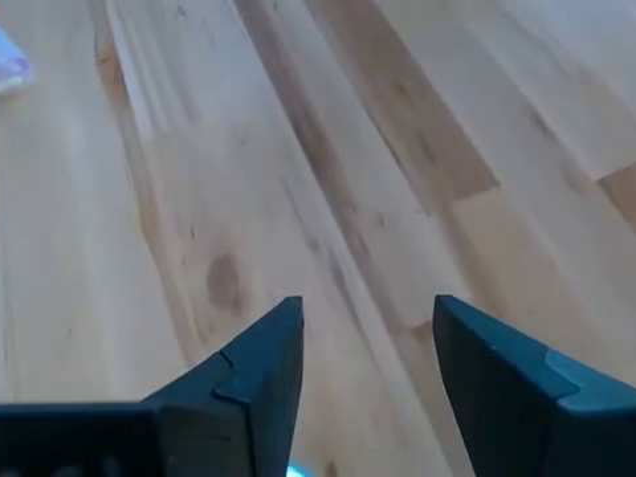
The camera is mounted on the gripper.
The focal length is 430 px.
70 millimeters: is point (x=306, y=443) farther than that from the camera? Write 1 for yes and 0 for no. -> 1
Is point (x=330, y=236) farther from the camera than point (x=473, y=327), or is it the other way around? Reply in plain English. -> Point (x=330, y=236) is farther.
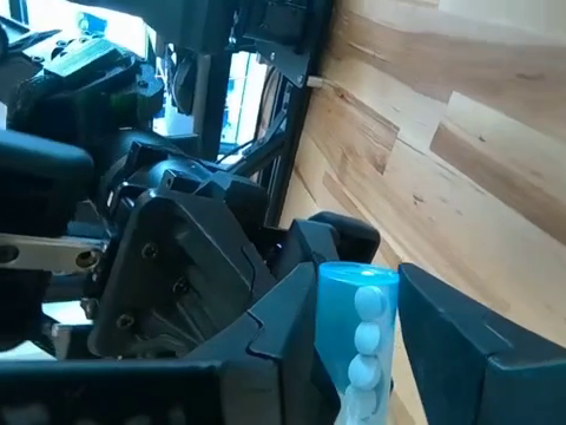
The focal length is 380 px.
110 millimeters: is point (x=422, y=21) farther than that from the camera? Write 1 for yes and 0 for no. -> 1
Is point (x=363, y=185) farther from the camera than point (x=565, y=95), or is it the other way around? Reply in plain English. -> Point (x=363, y=185) is farther.
